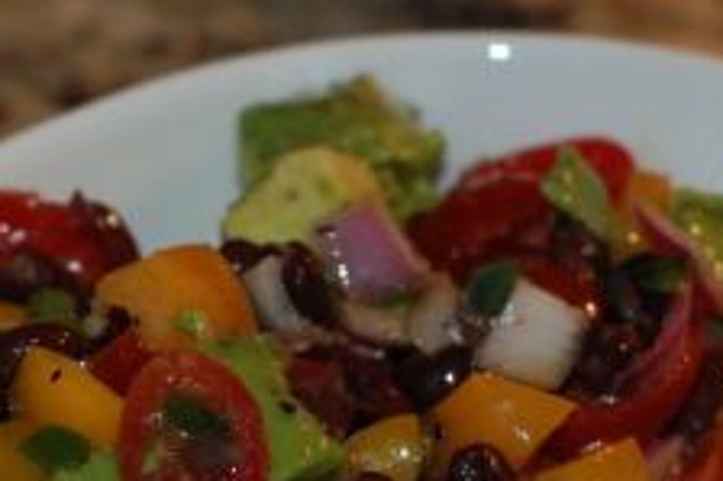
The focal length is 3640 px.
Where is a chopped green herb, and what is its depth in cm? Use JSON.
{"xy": [579, 192], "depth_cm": 40.0}
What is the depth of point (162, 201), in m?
0.422
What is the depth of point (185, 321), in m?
0.373
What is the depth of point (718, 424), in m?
0.383
